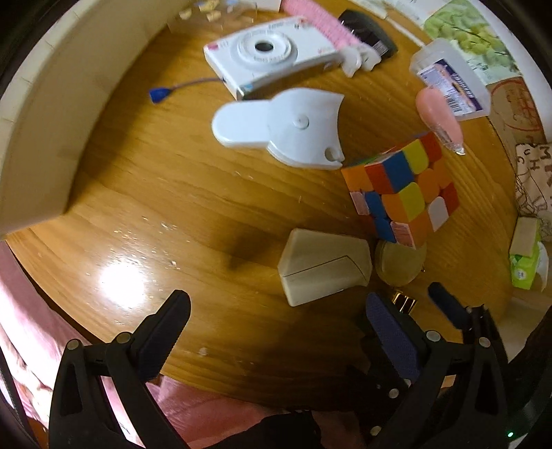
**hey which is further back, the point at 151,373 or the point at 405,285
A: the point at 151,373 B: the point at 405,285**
B

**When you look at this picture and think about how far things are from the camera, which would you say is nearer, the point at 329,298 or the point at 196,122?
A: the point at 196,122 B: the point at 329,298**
A

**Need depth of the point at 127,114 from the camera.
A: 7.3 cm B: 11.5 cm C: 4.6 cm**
B

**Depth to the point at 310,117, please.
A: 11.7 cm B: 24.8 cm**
A

